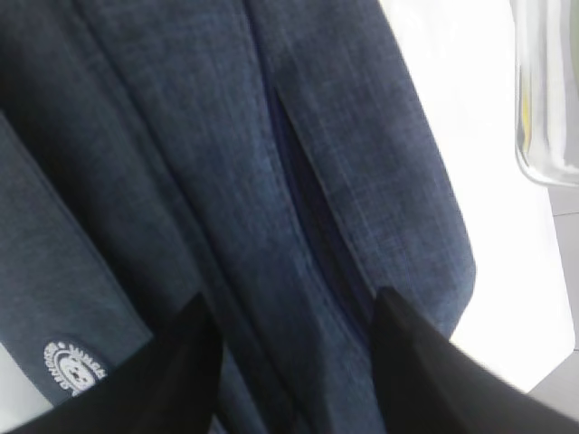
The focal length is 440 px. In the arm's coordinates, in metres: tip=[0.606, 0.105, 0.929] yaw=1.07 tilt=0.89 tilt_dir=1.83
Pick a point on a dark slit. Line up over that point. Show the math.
Dark slit: pixel (308, 198)
Spot straight below the gripper: (298, 319)
Error right in the image ≈ -0.006 m (measured in the arm's xy plane; from this camera angle, the point appears right of the landing spot)
Error up in the image ≈ 0.031 m
Image right, in the arm's axes = (cos(yaw), sin(yaw)) = (cos(1.07), sin(1.07)) = (0.480, 0.877)
Image up, in the arm's axes = (-sin(yaw), cos(yaw)) = (-0.877, 0.480)
Move = error right × image right + error up × image up = -0.006 × (0.480, 0.877) + 0.031 × (-0.877, 0.480) = (-0.030, 0.010) m
Goal = tip + move = (0.606, 0.105) + (-0.030, 0.010) = (0.576, 0.115) m
Distance to move = √((-0.030)² + 0.010²) = 0.032 m
Lined up before moving (within 0.02 m)? 0.032 ≥ 0.02, so no
